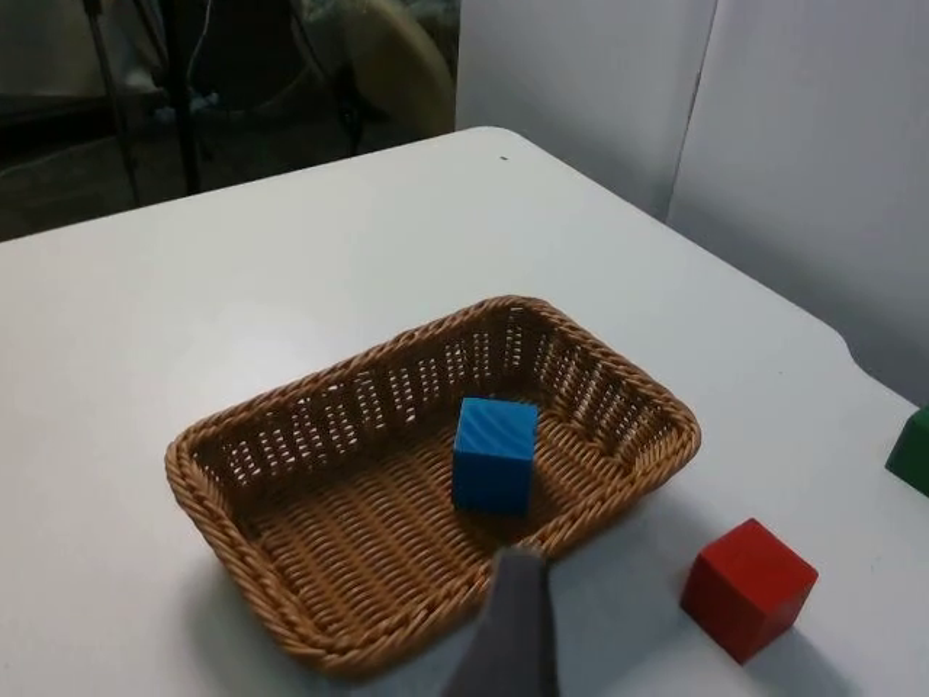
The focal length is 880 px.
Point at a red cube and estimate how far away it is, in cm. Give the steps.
Location: (748, 587)
Endpoints: (704, 630), (787, 547)
Size in the image = sqrt((787 - 704)^2 + (630 - 547)^2) = 117 px
True size ≈ 6.8 cm
Depth = focal length * true size / size in the image = 880 * 6.8 / 117 = 51.1 cm
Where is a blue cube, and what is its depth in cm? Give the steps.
Location: (495, 453)
Endpoints: (489, 513), (499, 400)
Size in the image = sqrt((499 - 489)^2 + (513 - 400)^2) = 113 px
True size ≈ 7.2 cm
Depth = focal length * true size / size in the image = 880 * 7.2 / 113 = 56.1 cm
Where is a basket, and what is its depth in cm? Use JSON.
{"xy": [186, 472], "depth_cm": 50.3}
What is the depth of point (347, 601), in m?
0.510
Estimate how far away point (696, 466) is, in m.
0.628
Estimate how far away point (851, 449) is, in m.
0.655
